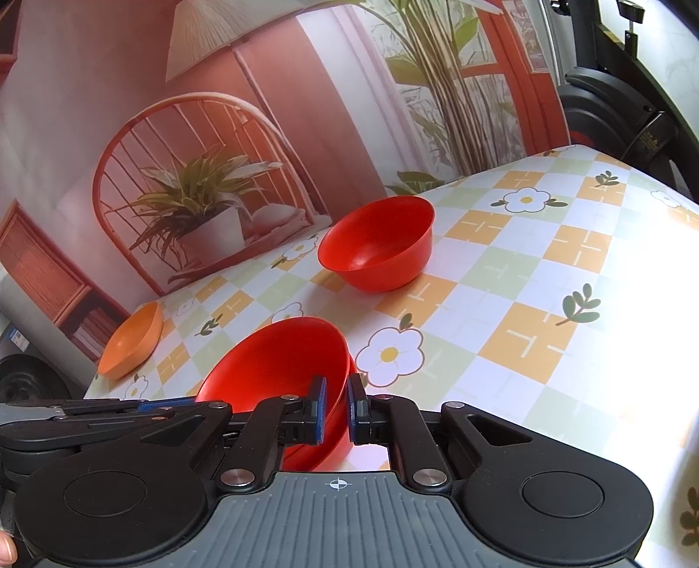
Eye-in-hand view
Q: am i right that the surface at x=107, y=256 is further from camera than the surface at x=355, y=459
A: Yep
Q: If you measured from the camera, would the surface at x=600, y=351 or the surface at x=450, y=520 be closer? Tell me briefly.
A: The surface at x=450, y=520.
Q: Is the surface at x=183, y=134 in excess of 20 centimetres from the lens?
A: Yep
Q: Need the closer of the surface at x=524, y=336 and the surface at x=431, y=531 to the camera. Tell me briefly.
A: The surface at x=431, y=531 is nearer the lens.
